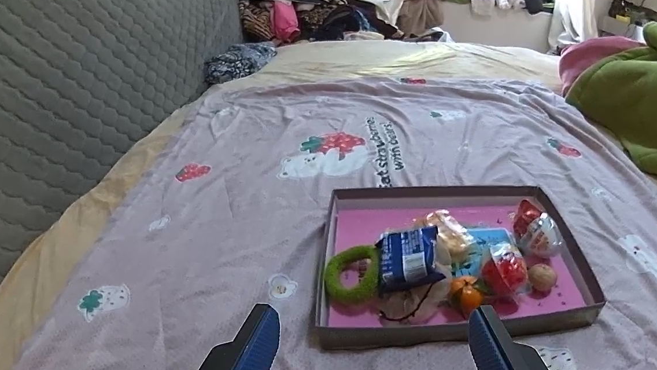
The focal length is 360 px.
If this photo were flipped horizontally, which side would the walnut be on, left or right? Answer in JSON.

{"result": "left"}

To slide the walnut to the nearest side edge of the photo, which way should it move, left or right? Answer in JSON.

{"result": "right"}

